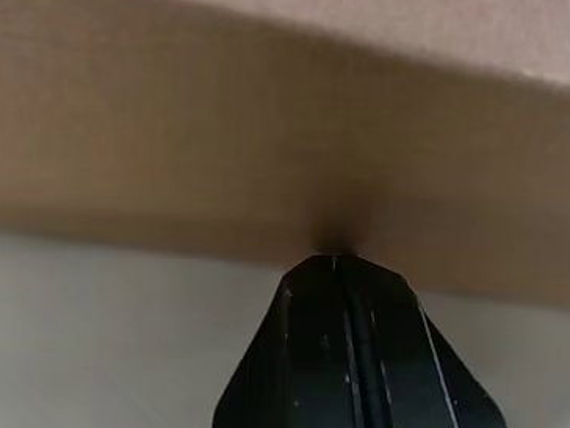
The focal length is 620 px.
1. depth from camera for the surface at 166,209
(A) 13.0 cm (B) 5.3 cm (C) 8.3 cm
(C)
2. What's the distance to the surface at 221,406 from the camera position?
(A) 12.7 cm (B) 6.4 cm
(B)
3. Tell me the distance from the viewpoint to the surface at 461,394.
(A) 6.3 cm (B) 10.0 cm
(A)
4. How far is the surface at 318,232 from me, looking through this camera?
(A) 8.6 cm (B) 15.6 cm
(A)
